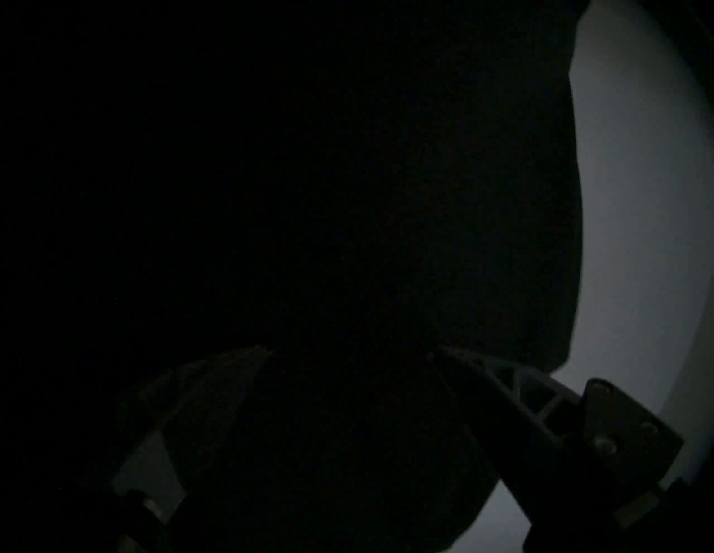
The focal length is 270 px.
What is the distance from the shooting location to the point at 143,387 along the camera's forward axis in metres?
0.063

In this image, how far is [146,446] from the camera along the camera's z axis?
5.0 centimetres

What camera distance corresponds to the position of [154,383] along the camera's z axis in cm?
6.7

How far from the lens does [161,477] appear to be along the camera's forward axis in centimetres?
5.4
